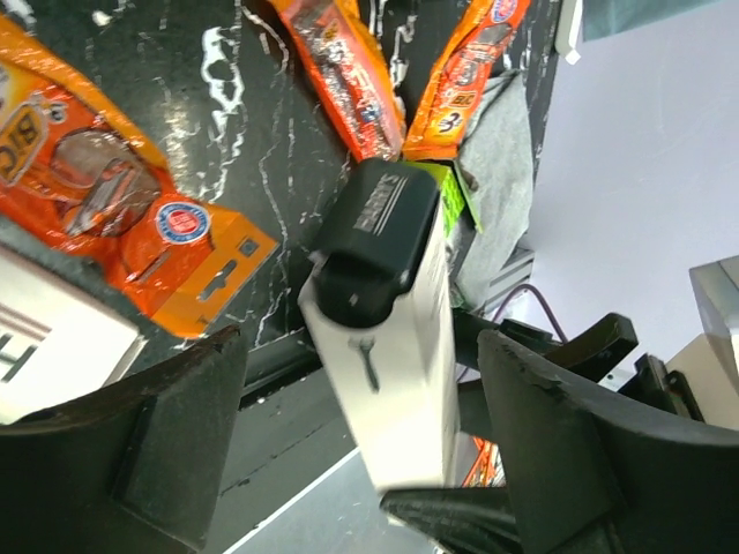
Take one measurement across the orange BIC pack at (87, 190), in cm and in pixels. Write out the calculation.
Real size ~ 6.4 cm
Edge pixels: (44, 242), (139, 130)
Size in pixels = sqrt((139 - 44)**2 + (242 - 130)**2) = 147 px
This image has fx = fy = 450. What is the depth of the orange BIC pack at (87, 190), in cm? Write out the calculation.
Depth = focal length * real size / size in pixels = 450 * 6.4 / 147 = 19.6 cm
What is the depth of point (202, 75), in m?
0.239
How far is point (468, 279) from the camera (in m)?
0.518
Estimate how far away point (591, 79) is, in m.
0.658
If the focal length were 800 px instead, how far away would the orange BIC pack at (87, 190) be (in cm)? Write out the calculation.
Depth = focal length * real size / size in pixels = 800 * 6.4 / 147 = 34.8 cm
